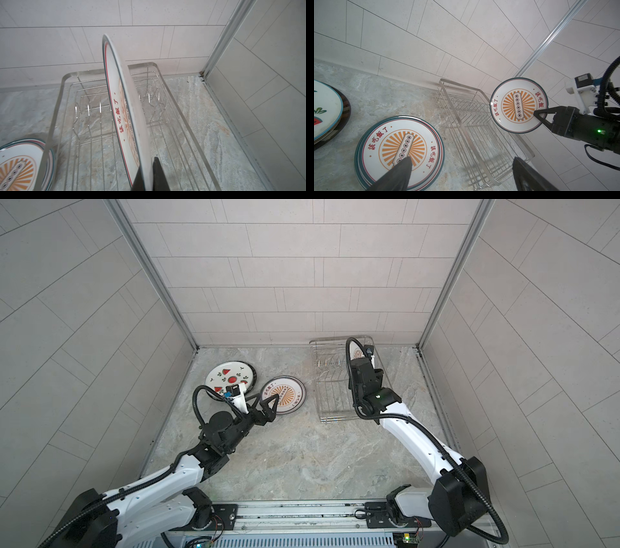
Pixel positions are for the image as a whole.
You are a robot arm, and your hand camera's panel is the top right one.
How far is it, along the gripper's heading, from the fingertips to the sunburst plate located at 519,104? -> The along-axis distance from the fingertips to the sunburst plate located at 519,104 works out to 26.0 cm.
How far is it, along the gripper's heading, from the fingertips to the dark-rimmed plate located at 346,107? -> The along-axis distance from the fingertips to the dark-rimmed plate located at 346,107 works out to 17.5 cm.
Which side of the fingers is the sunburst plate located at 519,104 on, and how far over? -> Centering the tool tip on the sunburst plate located at 519,104 calls for a sideways translation of 20.1 cm to the right.
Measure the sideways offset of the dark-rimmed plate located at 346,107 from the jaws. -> The TCP must translate sideways to align with the dark-rimmed plate located at 346,107, by 28.6 cm to the left.
